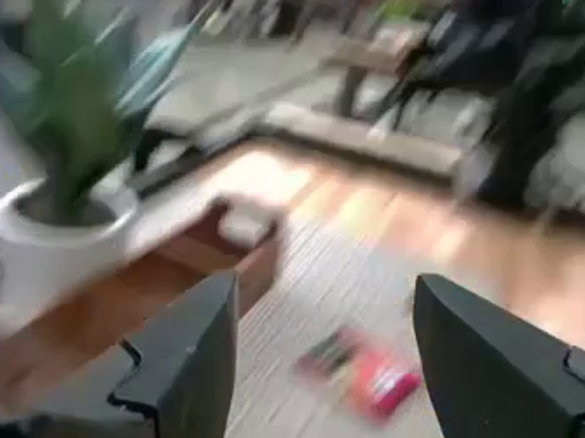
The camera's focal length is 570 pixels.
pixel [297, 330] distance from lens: 440 mm
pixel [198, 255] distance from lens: 462 mm
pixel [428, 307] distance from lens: 99 mm
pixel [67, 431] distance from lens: 39 mm
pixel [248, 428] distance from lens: 348 mm
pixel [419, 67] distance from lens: 625 mm
